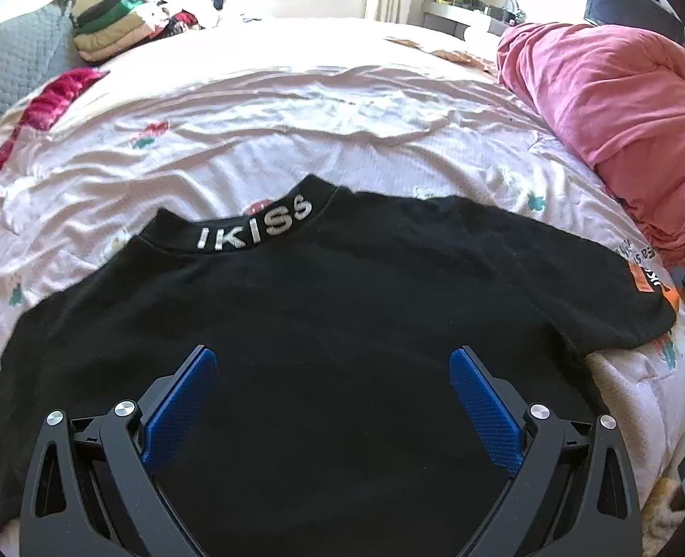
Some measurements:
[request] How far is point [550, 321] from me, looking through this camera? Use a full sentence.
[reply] Point [550, 321] appears at a camera distance of 0.17 meters.
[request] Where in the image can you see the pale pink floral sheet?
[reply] [247, 119]
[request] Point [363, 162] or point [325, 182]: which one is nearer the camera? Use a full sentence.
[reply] The nearer to the camera, of point [363, 162] and point [325, 182], is point [325, 182].
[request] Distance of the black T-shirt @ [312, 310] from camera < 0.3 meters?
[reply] Yep
